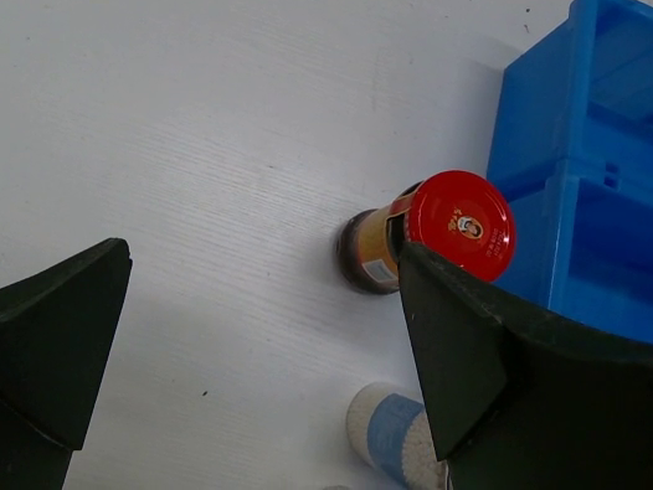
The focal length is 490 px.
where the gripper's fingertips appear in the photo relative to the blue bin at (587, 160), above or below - below
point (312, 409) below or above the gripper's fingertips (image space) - below
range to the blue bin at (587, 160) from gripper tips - 27.9 centimetres
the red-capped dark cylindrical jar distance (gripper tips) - 15.6 centimetres
